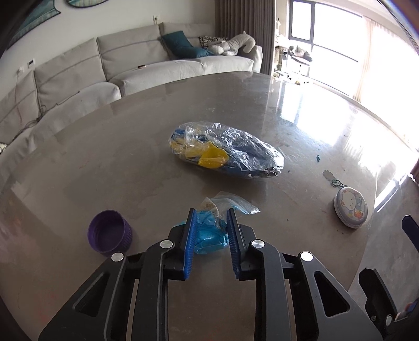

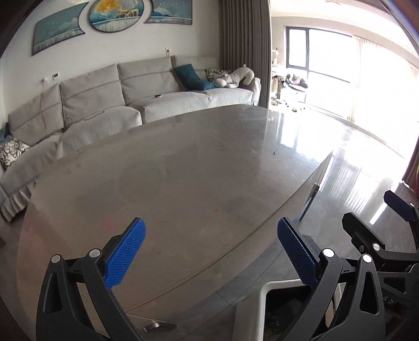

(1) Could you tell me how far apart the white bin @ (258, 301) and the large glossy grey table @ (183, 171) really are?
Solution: Around 33.4 cm.
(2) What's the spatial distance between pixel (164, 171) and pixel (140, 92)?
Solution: They're about 165.0 cm apart.
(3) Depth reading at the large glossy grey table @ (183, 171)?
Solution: Roughly 37.8 cm from the viewpoint.
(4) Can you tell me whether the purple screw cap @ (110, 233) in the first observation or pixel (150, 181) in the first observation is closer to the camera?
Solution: The purple screw cap @ (110, 233) in the first observation, I think.
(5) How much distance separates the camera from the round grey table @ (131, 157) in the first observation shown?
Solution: About 22.1 cm from the camera.
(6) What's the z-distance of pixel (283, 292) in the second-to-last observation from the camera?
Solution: The depth is 4.5 cm.
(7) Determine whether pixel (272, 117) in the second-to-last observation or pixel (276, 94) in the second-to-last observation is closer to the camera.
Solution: It's pixel (272, 117) in the second-to-last observation.
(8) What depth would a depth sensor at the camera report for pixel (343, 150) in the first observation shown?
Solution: About 23.5 cm from the camera.
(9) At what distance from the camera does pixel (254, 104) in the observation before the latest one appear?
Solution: The camera is 35.0 cm from pixel (254, 104) in the observation before the latest one.
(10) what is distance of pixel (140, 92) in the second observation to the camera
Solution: Close to 154.6 cm.
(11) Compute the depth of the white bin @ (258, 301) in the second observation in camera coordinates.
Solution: About 23.4 cm.
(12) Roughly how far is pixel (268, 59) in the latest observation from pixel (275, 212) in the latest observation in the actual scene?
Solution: Somewhere around 241.1 cm.
